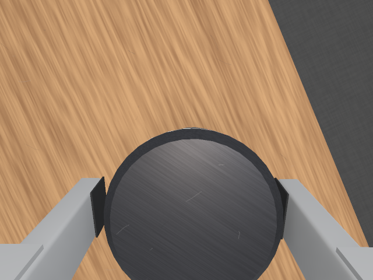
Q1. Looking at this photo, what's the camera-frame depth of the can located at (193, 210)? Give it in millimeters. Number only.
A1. 97

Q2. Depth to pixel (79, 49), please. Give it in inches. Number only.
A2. 8.0

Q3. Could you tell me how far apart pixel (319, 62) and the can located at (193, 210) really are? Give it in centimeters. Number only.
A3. 17.2

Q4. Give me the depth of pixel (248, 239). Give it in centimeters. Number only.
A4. 9.7

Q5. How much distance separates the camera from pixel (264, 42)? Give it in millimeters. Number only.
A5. 199

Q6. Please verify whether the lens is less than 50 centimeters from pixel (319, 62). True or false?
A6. true

